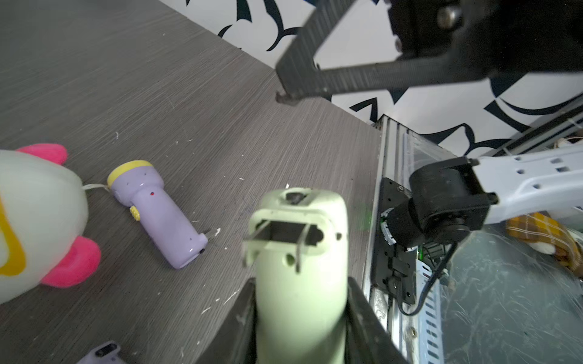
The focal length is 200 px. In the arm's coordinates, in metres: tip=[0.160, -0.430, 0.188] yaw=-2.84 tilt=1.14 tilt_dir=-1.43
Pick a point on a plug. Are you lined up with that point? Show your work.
Plug: pixel (298, 251)
Spot straight below the gripper: (297, 289)
Error right in the picture: about -0.015 m
Error up in the picture: about 0.003 m
Picture right, in the arm's axes = (cos(yaw), sin(yaw)) = (cos(-2.84), sin(-2.84)) = (-0.955, -0.297)
Picture up, in the arm's axes = (-sin(yaw), cos(yaw)) = (0.297, -0.955)
Move = error right * picture right + error up * picture up = -0.015 * (-0.955, -0.297) + 0.003 * (0.297, -0.955) = (0.015, 0.002) m
Goal = tip + move = (0.160, -0.430) + (0.015, 0.002) = (0.175, -0.428) m
Distance to move = sqrt(0.015^2 + 0.002^2) = 0.015 m
Lined up (within 0.02 m)? 0.015 < 0.02, so yes
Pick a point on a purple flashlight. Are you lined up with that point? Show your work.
Purple flashlight: pixel (158, 214)
Spot straight below the gripper: (297, 289)
Error right in the picture: about -0.111 m
Error up in the picture: about 0.083 m
Picture right, in the arm's axes = (cos(yaw), sin(yaw)) = (cos(-2.84), sin(-2.84)) = (-0.955, -0.297)
Picture up, in the arm's axes = (-sin(yaw), cos(yaw)) = (0.297, -0.955)
Move = error right * picture right + error up * picture up = -0.111 * (-0.955, -0.297) + 0.083 * (0.297, -0.955) = (0.131, -0.046) m
Goal = tip + move = (0.160, -0.430) + (0.131, -0.046) = (0.291, -0.476) m
Distance to move = sqrt(0.131^2 + (-0.046)^2) = 0.139 m
Lined up (within 0.02 m)? 0.139 >= 0.02, so no
